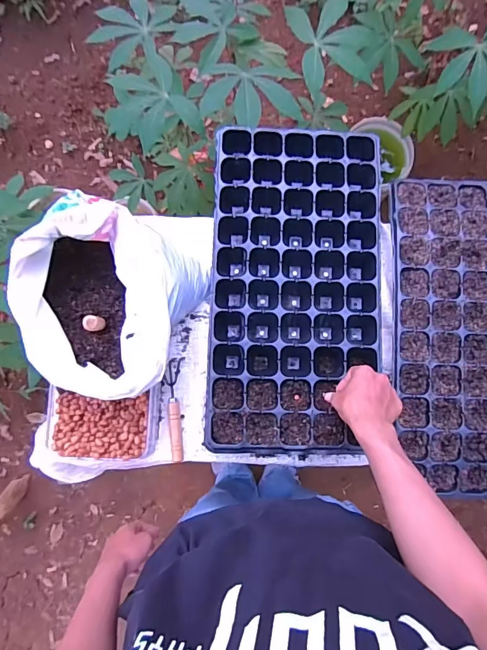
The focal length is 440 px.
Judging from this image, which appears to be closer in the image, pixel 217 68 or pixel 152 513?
pixel 217 68

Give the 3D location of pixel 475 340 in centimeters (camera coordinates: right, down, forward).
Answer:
(37.4, 2.7, 67.1)

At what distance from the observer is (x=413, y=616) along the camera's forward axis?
11.76 inches

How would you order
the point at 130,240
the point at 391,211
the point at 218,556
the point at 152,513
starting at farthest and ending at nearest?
the point at 152,513 > the point at 391,211 > the point at 130,240 > the point at 218,556

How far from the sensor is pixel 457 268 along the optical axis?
2.270 feet

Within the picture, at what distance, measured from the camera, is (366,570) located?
1.170 ft

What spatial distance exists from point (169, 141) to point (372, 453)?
93.0cm

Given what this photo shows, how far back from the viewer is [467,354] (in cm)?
66.8

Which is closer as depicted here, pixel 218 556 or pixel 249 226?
pixel 218 556

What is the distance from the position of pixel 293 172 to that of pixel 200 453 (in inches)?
19.04

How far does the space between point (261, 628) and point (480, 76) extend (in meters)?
1.072

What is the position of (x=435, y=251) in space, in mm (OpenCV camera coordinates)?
(314, -116, 696)

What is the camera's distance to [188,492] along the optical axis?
1.411 meters

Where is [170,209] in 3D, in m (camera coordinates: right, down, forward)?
(-0.181, -0.290, 1.179)

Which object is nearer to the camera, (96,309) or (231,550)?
(231,550)

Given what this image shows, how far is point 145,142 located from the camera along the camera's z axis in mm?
920

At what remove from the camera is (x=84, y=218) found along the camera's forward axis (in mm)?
623

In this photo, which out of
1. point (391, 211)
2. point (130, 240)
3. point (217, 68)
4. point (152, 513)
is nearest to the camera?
point (130, 240)

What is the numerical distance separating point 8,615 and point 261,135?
5.013ft

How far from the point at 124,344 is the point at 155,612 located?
0.359 m

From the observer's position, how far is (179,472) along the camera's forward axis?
1.413 meters

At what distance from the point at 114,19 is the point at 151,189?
14.00 inches

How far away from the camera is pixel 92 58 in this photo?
1.572 m
